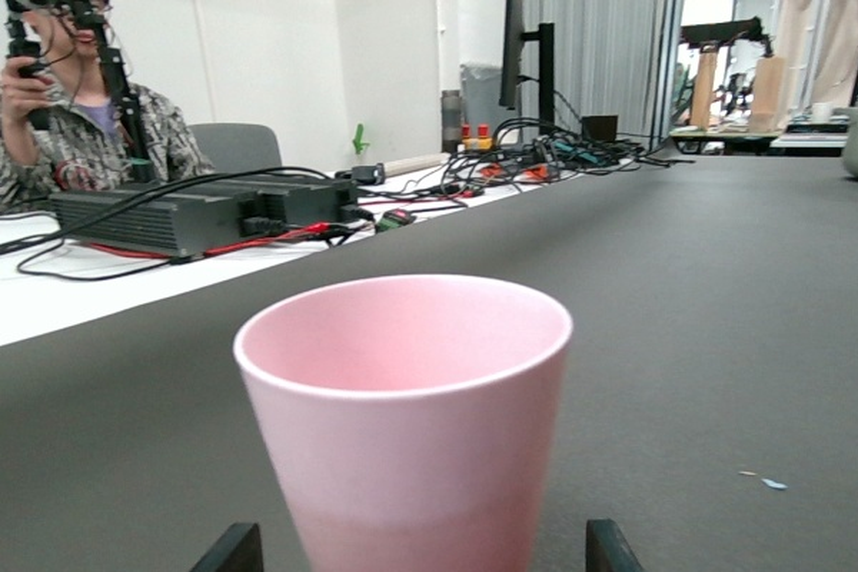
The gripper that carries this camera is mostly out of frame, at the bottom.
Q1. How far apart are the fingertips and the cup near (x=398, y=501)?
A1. 6.5 centimeters

